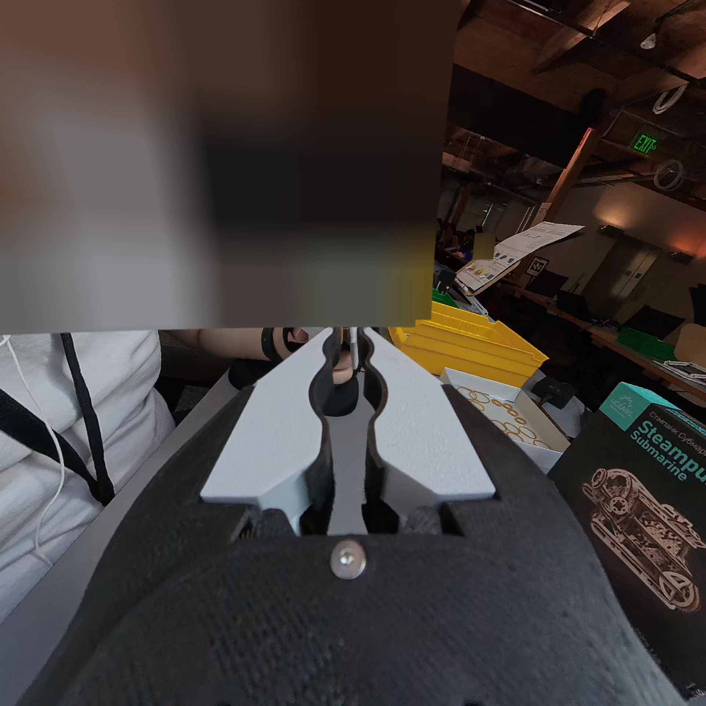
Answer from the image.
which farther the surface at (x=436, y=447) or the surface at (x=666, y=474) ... surface at (x=666, y=474)
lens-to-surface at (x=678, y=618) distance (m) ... 0.235
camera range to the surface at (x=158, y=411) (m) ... 0.356
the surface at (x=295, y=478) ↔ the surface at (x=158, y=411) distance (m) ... 0.366
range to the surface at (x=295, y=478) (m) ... 0.068
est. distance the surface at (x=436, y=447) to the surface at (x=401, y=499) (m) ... 0.015
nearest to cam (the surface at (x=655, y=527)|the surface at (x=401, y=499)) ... surface at (x=401, y=499)
